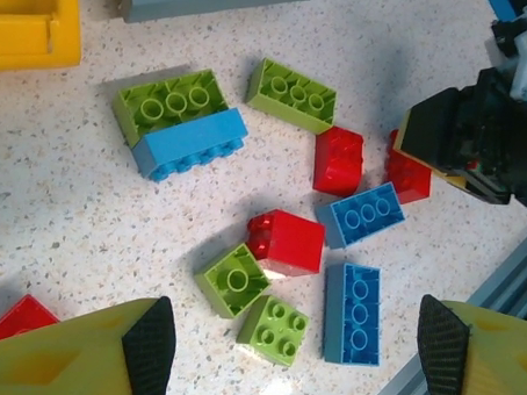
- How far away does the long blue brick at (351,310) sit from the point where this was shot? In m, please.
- 0.297 meters.
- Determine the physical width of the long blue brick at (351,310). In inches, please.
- 1.5 inches.
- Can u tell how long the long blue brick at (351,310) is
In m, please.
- 0.064 meters.
